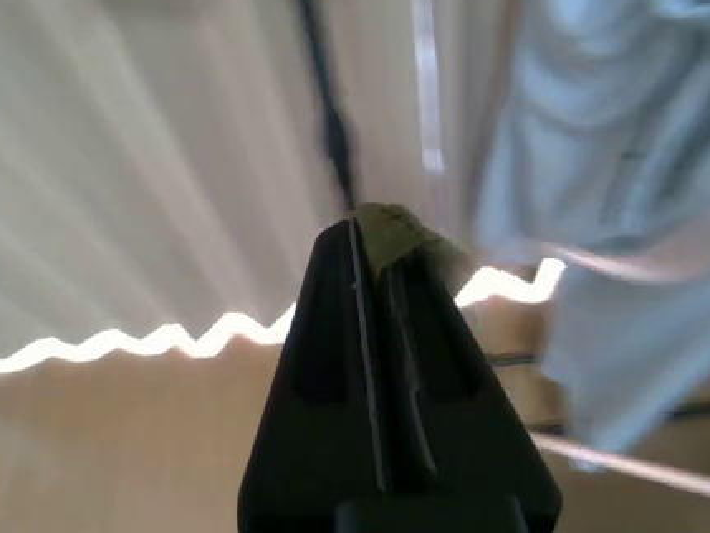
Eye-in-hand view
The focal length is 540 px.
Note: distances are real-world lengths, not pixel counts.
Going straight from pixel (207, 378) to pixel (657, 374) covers 954 mm.
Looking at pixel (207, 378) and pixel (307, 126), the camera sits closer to pixel (307, 126).
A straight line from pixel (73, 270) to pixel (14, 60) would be 446 mm long.
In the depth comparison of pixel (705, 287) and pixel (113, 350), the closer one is pixel (705, 287).
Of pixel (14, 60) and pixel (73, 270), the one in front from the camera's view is pixel (14, 60).
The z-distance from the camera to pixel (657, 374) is 550 mm.
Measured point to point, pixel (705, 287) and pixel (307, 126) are 505 mm apart.
